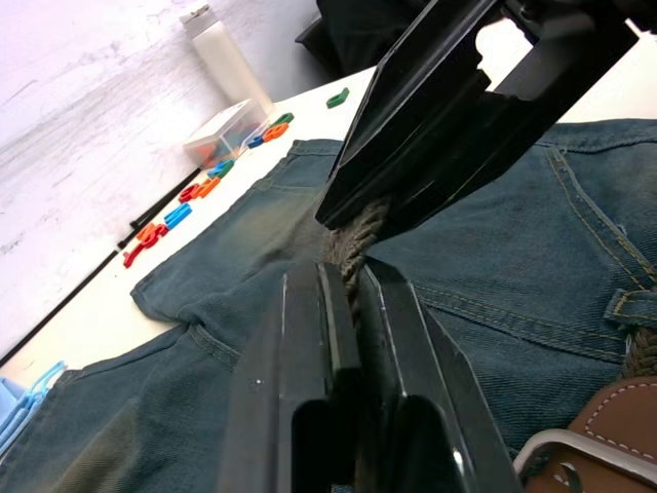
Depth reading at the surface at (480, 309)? roughly 0.196 meters
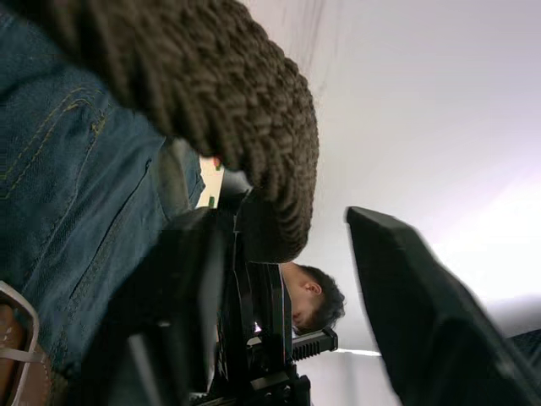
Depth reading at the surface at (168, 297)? roughly 0.060 meters
